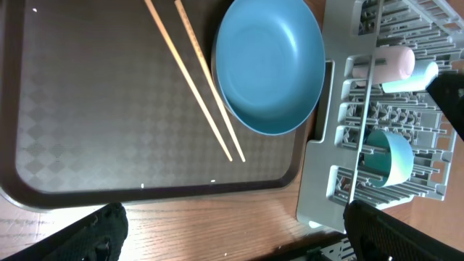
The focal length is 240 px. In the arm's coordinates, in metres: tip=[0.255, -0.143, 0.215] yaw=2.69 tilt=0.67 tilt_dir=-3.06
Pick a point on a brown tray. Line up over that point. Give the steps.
Brown tray: pixel (106, 133)
Spot straight below the gripper: (126, 137)
Gap right in the image: about -0.020 m
Gap up in the image: about 0.007 m
Image right, in the arm's axes = (cos(yaw), sin(yaw)) = (cos(2.69), sin(2.69)) = (-0.900, 0.436)
Image up, in the arm's axes = (-sin(yaw), cos(yaw)) = (-0.436, -0.900)
Move = gap right * image right + gap up * image up = -0.020 * (-0.900, 0.436) + 0.007 * (-0.436, -0.900) = (0.015, -0.015) m
Goal = tip + move = (0.255, -0.143) + (0.015, -0.015) = (0.270, -0.158) m
Length of the move = sqrt(0.015^2 + (-0.015)^2) = 0.021 m
Lined up to begin with (within 0.02 m)? 0.021 >= 0.02, so no
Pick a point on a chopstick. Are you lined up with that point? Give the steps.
Chopstick: pixel (158, 22)
Spot straight below the gripper: (126, 137)
Gap right in the image: about 0.041 m
Gap up in the image: about 0.137 m
Image right, in the arm's axes = (cos(yaw), sin(yaw)) = (cos(2.69), sin(2.69)) = (-0.900, 0.436)
Image up, in the arm's axes = (-sin(yaw), cos(yaw)) = (-0.436, -0.900)
Move = gap right * image right + gap up * image up = 0.041 * (-0.900, 0.436) + 0.137 * (-0.436, -0.900) = (-0.097, -0.105) m
Goal = tip + move = (0.255, -0.143) + (-0.097, -0.105) = (0.158, -0.248) m
Length of the move = sqrt((-0.097)^2 + (-0.105)^2) = 0.143 m
Lined up (within 0.02 m)? 0.143 >= 0.02, so no
